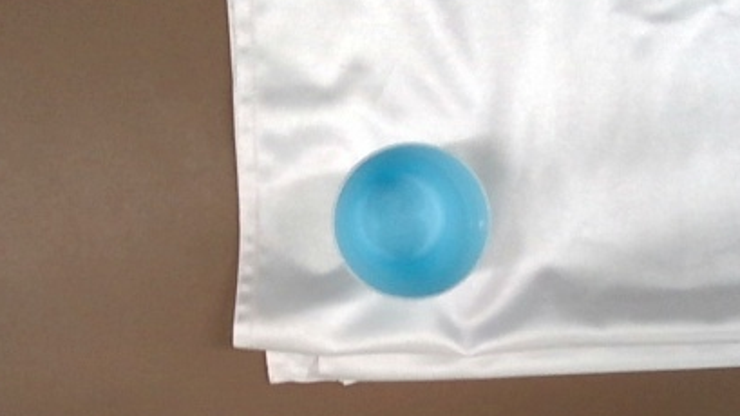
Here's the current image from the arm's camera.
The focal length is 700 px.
the blue cup grip opening ... 8 centimetres
Euclidean the blue cup @ x=411, y=221–the white cloth @ x=664, y=31 ... 19 centimetres
